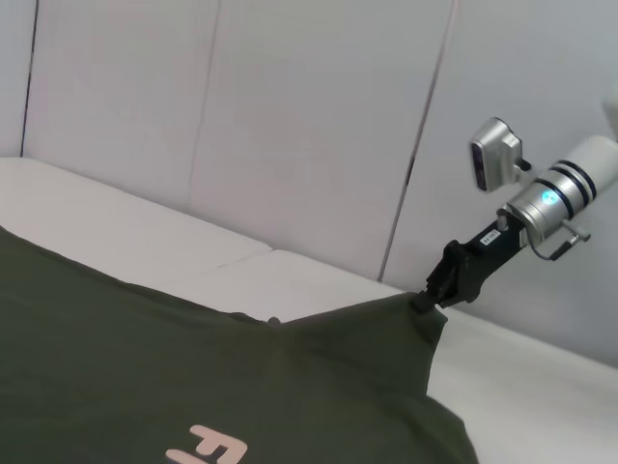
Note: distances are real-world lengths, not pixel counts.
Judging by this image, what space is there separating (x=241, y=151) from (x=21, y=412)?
620 millimetres

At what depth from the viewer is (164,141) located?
1.020m

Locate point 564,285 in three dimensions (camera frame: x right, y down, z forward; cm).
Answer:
(35.9, 6.8, 81.3)

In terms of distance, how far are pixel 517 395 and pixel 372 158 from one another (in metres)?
0.399

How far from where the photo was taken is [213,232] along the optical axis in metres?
0.961

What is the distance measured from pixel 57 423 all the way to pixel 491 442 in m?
0.360

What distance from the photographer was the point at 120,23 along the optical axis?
1008mm

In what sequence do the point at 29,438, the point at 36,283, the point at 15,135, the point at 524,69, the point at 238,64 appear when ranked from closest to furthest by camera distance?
1. the point at 29,438
2. the point at 36,283
3. the point at 524,69
4. the point at 238,64
5. the point at 15,135

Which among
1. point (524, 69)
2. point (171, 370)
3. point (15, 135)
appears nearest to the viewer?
point (171, 370)

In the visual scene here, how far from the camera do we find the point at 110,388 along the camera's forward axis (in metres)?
0.466

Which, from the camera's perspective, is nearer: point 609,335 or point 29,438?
point 29,438

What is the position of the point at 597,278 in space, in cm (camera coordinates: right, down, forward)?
(39.6, 5.8, 79.7)

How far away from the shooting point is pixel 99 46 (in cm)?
103.2

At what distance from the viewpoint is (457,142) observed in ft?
2.722

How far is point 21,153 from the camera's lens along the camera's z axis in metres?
1.130

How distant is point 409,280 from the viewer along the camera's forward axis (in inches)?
35.20

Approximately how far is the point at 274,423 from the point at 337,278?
16.84 inches

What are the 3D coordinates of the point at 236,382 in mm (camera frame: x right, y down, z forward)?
(-58, 128, 515)

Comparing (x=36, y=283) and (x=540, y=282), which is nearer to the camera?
(x=36, y=283)

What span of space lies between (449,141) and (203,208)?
16.84 inches

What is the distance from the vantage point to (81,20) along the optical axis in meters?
1.036

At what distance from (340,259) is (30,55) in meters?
0.680

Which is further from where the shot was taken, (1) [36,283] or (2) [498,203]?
(2) [498,203]
